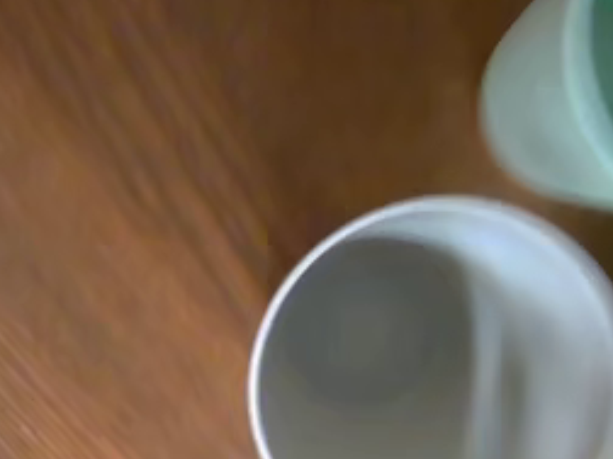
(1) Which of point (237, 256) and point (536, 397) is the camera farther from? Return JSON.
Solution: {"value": "point (237, 256)"}
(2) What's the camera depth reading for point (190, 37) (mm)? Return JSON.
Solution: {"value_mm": 238}
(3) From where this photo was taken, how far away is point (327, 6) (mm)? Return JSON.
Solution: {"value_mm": 243}
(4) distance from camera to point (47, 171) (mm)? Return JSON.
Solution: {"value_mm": 232}
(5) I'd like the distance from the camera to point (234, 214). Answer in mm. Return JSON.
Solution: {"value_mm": 239}
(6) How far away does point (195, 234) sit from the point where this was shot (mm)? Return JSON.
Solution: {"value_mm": 237}
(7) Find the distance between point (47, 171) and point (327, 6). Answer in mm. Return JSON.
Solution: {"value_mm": 97}
